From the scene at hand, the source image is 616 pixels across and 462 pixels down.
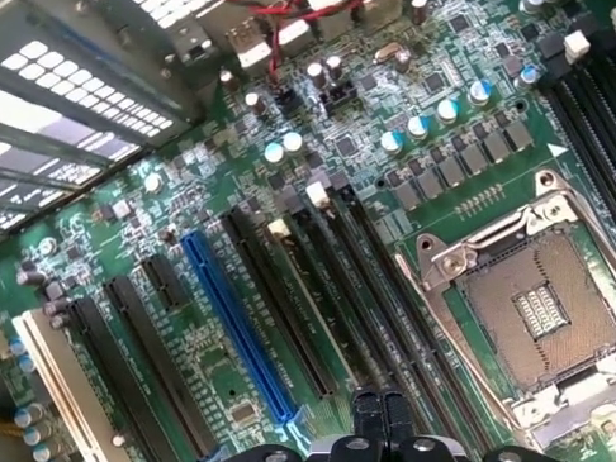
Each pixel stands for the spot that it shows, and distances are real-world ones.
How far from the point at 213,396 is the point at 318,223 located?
0.298ft

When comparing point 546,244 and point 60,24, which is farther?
point 546,244

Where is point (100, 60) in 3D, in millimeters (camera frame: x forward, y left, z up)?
(156, 61, 51)

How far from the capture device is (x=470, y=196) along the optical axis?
0.677ft

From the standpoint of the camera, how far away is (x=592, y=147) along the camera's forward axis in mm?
194

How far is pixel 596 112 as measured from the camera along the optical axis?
196mm

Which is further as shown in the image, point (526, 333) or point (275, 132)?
point (275, 132)

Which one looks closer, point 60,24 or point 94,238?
point 60,24

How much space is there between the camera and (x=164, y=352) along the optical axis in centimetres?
22.3

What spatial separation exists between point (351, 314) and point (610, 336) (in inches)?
4.19

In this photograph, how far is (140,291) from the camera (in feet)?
0.750

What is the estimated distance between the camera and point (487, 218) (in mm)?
205

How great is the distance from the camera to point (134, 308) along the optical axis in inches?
8.71

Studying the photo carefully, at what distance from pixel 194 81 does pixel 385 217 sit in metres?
0.101

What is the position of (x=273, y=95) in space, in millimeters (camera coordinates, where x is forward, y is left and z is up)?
(222, 15, 58)

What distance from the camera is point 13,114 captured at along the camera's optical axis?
16.1 centimetres

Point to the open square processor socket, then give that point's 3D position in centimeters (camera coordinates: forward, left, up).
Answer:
(545, 312), at (19.9, -9.9, -3.4)

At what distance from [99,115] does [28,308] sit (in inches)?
4.31
